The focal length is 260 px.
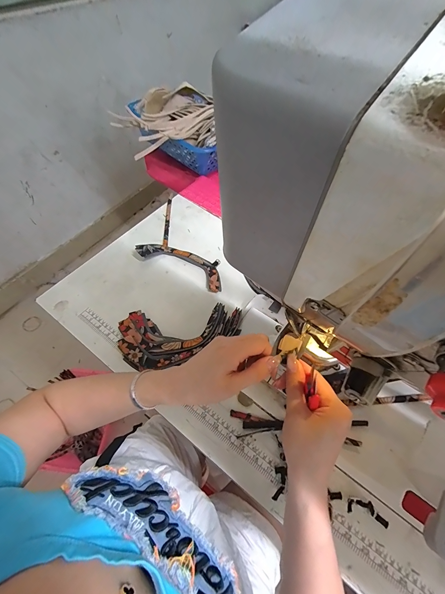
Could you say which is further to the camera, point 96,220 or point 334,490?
point 96,220

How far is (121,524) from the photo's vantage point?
23.3cm

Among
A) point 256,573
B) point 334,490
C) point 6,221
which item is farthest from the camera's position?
point 6,221

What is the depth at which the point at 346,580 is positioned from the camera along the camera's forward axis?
0.342 metres

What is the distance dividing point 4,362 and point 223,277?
1425 millimetres

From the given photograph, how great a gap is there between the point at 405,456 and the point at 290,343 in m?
0.291

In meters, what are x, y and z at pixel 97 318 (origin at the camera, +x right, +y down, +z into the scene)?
(-0.243, 0.041, 0.510)

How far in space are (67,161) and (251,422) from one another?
1.439 metres

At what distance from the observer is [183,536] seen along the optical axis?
0.868 feet

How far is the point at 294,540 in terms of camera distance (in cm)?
25.4

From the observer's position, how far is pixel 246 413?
0.432 m

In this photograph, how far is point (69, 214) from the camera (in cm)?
138.6

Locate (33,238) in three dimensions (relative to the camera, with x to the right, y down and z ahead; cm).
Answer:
(-92.7, -28.9, 128.3)

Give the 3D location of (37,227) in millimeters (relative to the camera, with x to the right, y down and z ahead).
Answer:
(-896, -338, 1265)

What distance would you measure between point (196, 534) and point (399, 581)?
0.955 ft

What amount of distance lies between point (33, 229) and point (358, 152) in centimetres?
154.5

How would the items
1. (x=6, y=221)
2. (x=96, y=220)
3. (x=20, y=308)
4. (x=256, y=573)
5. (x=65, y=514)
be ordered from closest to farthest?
(x=65, y=514) → (x=256, y=573) → (x=6, y=221) → (x=20, y=308) → (x=96, y=220)

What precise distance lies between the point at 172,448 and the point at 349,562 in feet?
1.135

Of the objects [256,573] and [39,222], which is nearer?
[256,573]

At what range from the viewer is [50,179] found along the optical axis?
1.221 metres

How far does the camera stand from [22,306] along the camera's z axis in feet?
4.478

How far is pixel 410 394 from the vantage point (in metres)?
0.433

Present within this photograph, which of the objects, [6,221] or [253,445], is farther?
[6,221]
